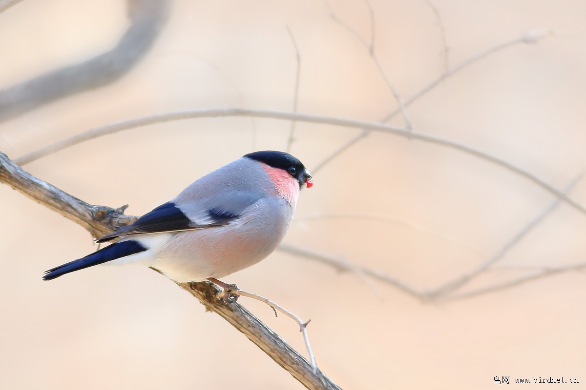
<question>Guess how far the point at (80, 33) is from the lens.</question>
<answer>Estimated at 46.8 cm.</answer>
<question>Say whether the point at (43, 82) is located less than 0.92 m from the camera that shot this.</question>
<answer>yes</answer>
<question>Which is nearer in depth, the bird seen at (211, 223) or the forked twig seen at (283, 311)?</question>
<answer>The forked twig is closest.</answer>
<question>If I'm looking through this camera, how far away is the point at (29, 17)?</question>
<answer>About 45.5 cm from the camera.</answer>
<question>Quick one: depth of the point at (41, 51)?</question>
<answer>Looks like 45.9 cm.</answer>
